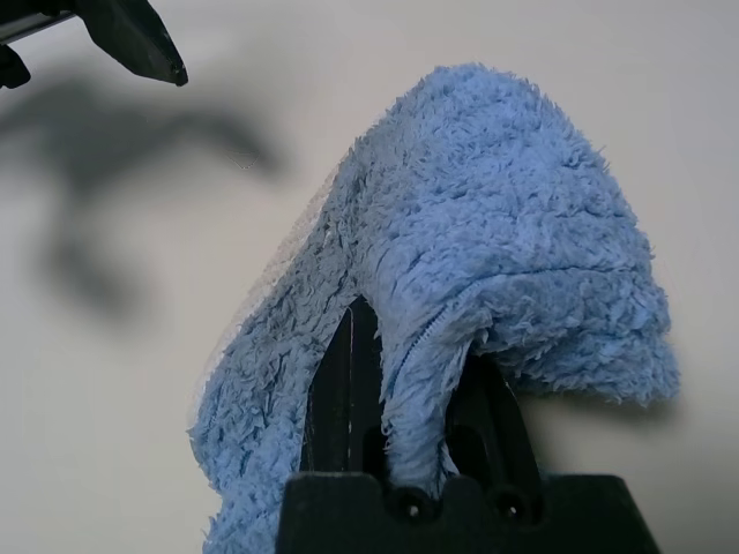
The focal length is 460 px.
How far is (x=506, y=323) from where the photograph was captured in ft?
0.278

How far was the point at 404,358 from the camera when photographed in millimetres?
81

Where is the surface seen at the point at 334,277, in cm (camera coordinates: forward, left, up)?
(11.6, 0.7, 0.0)

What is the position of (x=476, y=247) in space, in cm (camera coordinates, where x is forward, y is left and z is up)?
(8.4, -2.1, 0.5)

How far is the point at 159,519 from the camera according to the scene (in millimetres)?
125

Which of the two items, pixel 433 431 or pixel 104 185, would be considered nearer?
pixel 433 431

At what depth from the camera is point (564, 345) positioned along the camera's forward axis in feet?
0.316

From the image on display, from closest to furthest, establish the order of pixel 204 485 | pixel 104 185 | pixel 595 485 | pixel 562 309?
pixel 595 485 < pixel 562 309 < pixel 204 485 < pixel 104 185

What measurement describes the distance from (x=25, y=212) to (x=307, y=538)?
0.693 ft

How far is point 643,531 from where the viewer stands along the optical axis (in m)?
0.057

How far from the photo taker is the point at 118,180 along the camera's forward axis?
0.193m

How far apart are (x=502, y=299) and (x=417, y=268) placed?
1.6 cm

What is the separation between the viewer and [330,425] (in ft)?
0.268

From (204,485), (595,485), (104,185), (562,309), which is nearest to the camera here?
(595,485)

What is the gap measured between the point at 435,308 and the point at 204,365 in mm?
95

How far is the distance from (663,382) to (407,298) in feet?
0.201

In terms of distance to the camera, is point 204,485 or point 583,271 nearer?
point 583,271

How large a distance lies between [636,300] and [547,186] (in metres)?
0.029

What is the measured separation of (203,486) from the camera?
5.00 inches

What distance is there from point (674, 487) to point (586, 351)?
39 mm

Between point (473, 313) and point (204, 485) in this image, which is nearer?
point (473, 313)

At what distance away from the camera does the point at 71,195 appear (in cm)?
19.5

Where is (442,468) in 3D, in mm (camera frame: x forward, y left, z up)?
(79, -14, -33)
